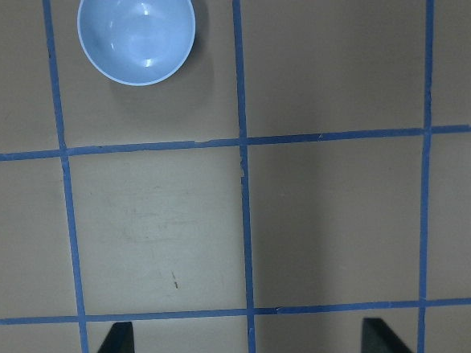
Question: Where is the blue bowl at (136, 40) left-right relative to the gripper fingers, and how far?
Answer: Best guess: 11.6 centimetres left.

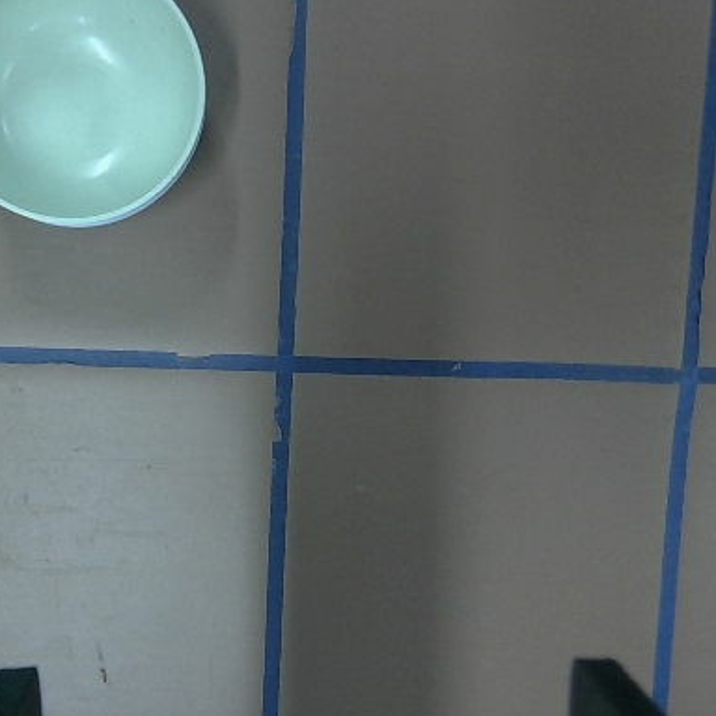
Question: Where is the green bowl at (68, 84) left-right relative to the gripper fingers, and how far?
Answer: Best guess: 10.8 centimetres left.

